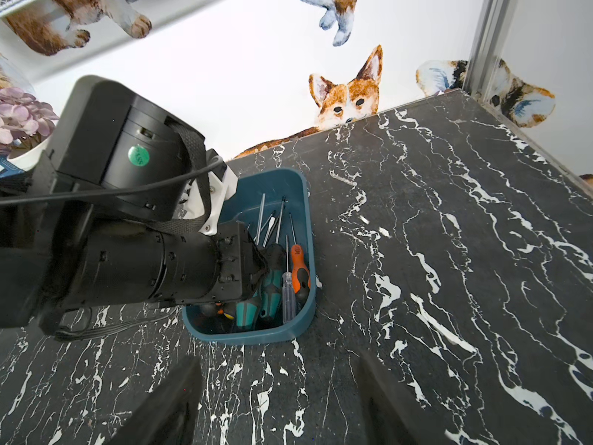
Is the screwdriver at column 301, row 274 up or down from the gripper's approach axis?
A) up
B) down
B

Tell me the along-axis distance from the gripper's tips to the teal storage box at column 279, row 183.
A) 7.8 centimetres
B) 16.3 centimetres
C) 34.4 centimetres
C

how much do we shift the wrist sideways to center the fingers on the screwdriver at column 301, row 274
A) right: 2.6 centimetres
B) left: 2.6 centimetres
A

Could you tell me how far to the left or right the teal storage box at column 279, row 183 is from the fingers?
Left: 0.4 centimetres

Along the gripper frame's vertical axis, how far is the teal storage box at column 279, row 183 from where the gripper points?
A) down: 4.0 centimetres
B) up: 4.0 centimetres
A

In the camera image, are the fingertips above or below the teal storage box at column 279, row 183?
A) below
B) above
A

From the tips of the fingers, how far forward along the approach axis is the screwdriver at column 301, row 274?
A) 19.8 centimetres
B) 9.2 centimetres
A

